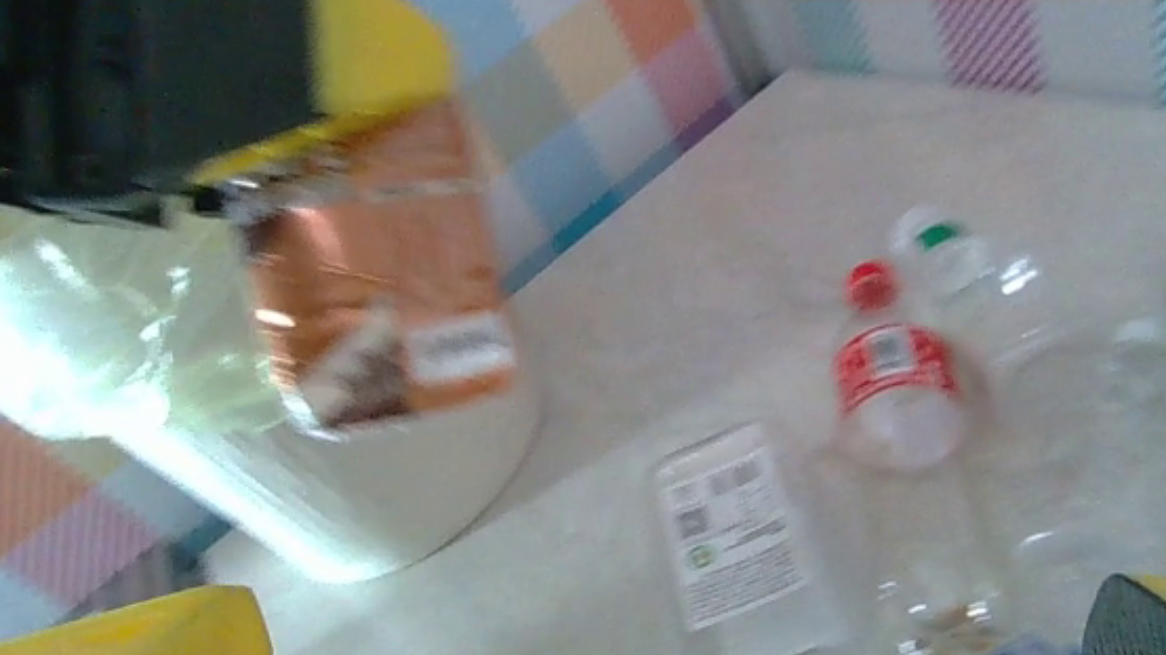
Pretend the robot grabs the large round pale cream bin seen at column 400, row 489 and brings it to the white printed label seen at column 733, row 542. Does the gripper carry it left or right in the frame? right
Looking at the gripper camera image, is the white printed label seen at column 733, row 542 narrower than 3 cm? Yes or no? no
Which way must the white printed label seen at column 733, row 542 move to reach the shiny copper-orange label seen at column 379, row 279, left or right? left
